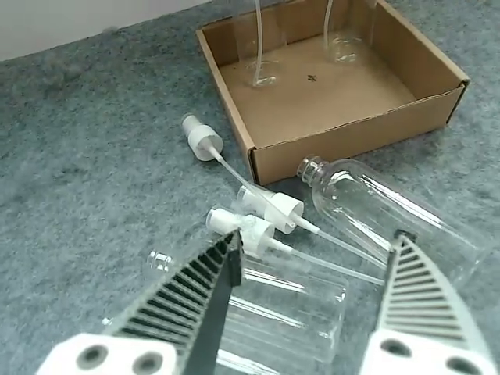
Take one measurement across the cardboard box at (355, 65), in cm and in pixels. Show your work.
Real size ≈ 15.5 cm
Endpoints: (226, 108), (429, 42)
Apparent size = √((429 − 226)² + (108 − 42)²) = 213 px
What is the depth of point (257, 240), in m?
0.21
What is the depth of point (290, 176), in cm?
25.1
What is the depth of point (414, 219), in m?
0.23
